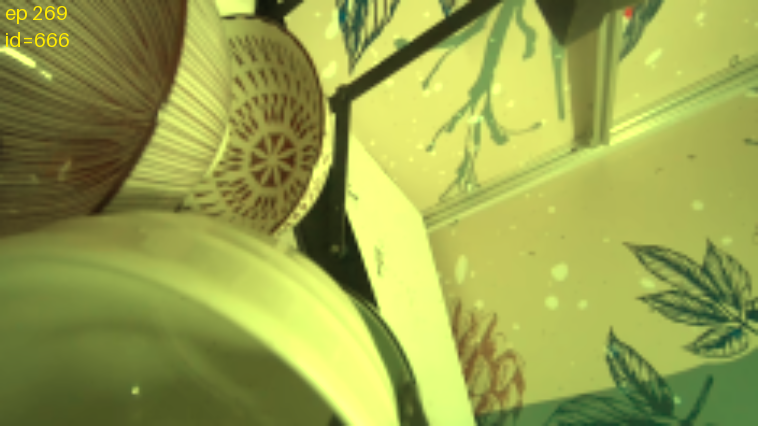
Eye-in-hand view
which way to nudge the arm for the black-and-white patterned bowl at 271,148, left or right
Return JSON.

{"answer": "left"}

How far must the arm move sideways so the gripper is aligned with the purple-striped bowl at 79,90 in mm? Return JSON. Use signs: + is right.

{"right_mm": -113}

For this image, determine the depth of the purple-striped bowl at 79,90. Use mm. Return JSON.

{"answer_mm": 120}

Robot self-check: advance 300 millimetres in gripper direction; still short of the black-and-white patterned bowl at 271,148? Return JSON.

{"answer": false}

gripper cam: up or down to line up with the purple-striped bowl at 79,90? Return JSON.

{"answer": "up"}

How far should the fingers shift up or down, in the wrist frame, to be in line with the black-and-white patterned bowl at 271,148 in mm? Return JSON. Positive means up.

{"up_mm": 37}

